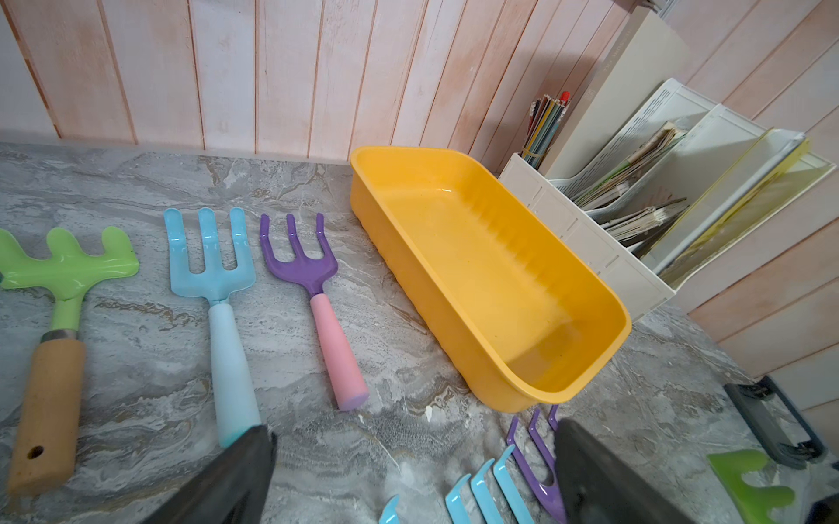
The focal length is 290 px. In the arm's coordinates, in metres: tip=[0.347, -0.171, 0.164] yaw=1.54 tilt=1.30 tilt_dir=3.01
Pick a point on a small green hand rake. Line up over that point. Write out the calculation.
Small green hand rake: pixel (68, 274)
Going straight down, the gripper lands at: (336, 519)
Offset right in the picture: about -0.226 m
Offset up in the picture: about 0.123 m
Picture right, in the arm's axes = (cos(yaw), sin(yaw)) = (cos(1.54), sin(1.54)) = (0.031, 1.000)
Picture up, in the arm's axes = (-sin(yaw), cos(yaw)) = (-1.000, 0.031)
Move = offset right * picture right + offset up * picture up = -0.226 * (0.031, 1.000) + 0.123 * (-1.000, 0.031) = (-0.130, -0.222) m
Goal = tip + move = (0.347, -0.171) + (-0.130, -0.222) = (0.217, -0.393) m
Length of the move = sqrt((-0.130)^2 + (-0.222)^2) = 0.257 m
Lined up already (within 0.02 m)? 0.257 >= 0.02, so no
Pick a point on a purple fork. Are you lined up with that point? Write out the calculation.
Purple fork: pixel (307, 271)
Going straight down, the gripper lands at: (336, 519)
Offset right in the picture: about -0.067 m
Offset up in the picture: about 0.185 m
Picture right, in the arm's axes = (cos(yaw), sin(yaw)) = (cos(1.54), sin(1.54)) = (0.031, 1.000)
Picture up, in the arm's axes = (-sin(yaw), cos(yaw)) = (-1.000, 0.031)
Move = offset right * picture right + offset up * picture up = -0.067 * (0.031, 1.000) + 0.185 * (-1.000, 0.031) = (-0.187, -0.061) m
Goal = tip + move = (0.347, -0.171) + (-0.187, -0.061) = (0.160, -0.232) m
Length of the move = sqrt((-0.187)^2 + (-0.061)^2) = 0.197 m
Lined up (within 0.02 m)? 0.197 >= 0.02, so no
